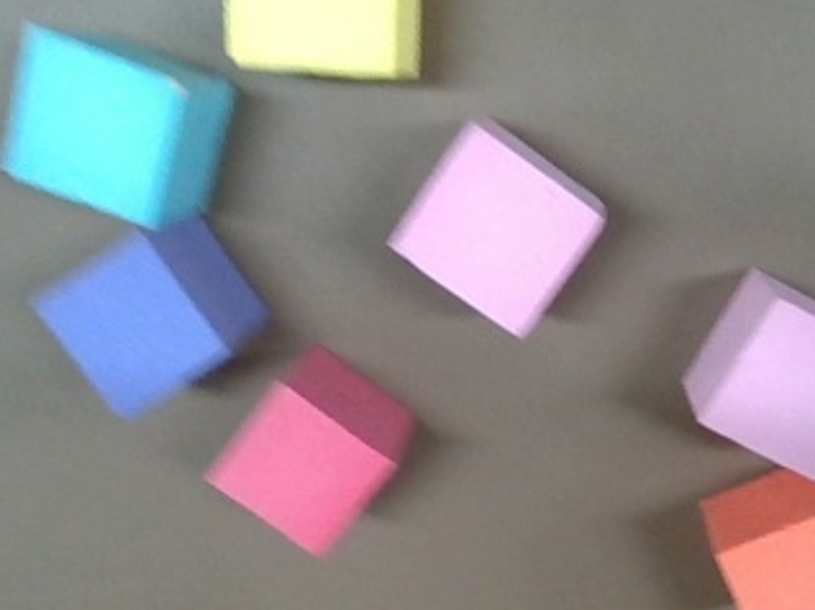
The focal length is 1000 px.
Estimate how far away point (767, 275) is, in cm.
45.5
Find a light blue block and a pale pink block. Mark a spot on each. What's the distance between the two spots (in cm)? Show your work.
Light blue block: pixel (116, 126), depth ≈ 38.8 cm
Pale pink block: pixel (788, 375), depth ≈ 40.9 cm
Difference in the image plane ≈ 28.5 cm
Depth difference = 40.9 - 38.8 = 2.1 cm
Straight-line distance = sqrt(difference in the image plane^2 + depth difference^2) = sqrt(28.5^2 + 2.1^2) = 28.6 cm
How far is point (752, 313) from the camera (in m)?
0.419
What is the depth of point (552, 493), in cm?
49.6
